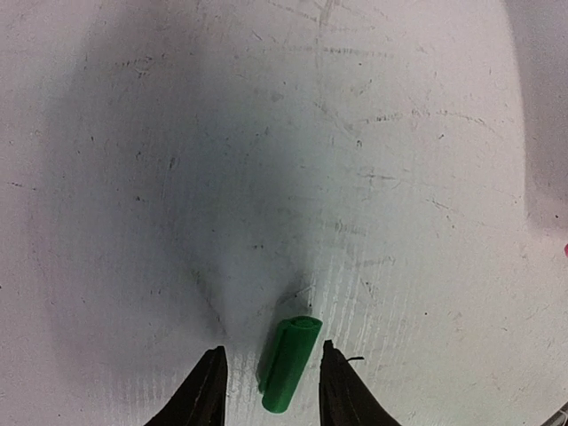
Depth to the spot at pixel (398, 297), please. 121 mm
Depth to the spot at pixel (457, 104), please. 122 mm
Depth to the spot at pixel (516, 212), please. 141 mm
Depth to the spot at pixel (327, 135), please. 107 mm
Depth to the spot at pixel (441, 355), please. 133 mm
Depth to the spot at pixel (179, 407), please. 60 mm
